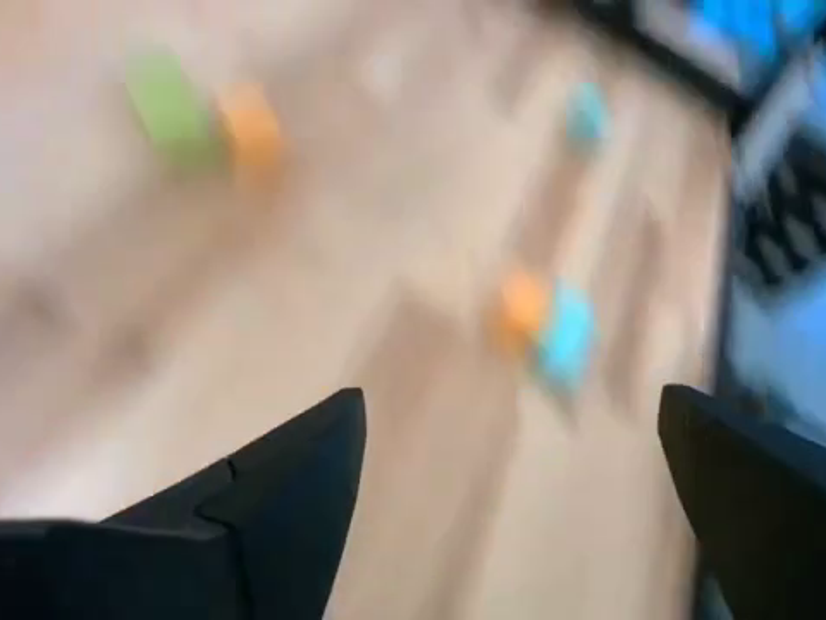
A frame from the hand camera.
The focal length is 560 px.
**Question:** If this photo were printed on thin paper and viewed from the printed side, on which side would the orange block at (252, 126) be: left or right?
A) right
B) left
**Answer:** B

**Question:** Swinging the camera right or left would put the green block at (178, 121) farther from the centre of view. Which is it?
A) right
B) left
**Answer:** A

